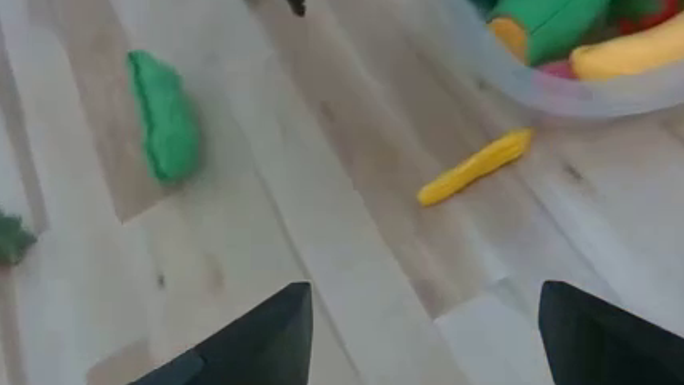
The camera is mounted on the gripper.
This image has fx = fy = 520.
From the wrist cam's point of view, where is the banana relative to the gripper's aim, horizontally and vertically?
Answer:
130 millimetres to the right, then 51 millimetres up
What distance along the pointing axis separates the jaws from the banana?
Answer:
166 millimetres
